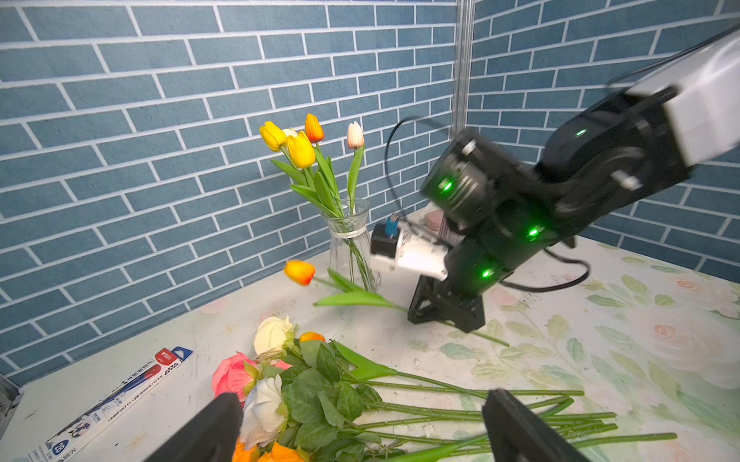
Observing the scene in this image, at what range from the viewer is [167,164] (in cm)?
47.9

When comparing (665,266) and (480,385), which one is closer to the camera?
(480,385)

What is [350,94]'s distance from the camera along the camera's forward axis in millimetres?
630

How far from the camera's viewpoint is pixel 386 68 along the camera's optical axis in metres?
0.662

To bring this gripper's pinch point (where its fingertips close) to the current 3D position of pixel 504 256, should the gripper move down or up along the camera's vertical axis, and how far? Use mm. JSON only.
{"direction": "up", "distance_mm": 42}

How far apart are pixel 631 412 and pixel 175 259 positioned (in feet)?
2.539

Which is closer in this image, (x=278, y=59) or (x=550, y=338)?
(x=550, y=338)

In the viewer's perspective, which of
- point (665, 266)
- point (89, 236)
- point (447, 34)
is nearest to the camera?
point (89, 236)

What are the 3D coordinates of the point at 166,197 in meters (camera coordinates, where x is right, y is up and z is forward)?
(-0.374, 0.091, 0.496)

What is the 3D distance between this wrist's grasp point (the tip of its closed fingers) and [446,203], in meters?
0.162

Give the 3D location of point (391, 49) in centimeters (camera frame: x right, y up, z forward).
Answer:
(7.4, 46.8, 65.0)

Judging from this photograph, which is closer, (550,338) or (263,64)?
(550,338)

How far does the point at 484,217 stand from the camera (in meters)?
0.217

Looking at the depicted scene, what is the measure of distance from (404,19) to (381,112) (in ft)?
0.681

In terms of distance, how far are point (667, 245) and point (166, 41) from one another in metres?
1.018

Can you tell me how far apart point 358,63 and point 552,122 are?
1.638 feet

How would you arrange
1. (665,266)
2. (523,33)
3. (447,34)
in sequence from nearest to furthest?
(665,266)
(523,33)
(447,34)

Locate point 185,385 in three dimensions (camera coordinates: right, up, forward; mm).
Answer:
(-282, -207, 416)

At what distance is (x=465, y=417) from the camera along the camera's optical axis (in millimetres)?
330

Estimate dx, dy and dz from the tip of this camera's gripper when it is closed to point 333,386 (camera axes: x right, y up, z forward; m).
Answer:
(-0.036, -0.118, 0.243)

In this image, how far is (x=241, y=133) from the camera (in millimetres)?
528

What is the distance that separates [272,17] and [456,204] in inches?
20.85

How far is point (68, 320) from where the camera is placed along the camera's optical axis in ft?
1.539

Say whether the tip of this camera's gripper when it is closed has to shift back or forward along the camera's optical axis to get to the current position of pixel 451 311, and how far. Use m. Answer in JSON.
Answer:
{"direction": "forward", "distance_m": 0.175}

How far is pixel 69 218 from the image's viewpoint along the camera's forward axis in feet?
1.409

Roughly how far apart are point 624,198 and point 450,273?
0.146 meters

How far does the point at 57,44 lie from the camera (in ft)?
1.180
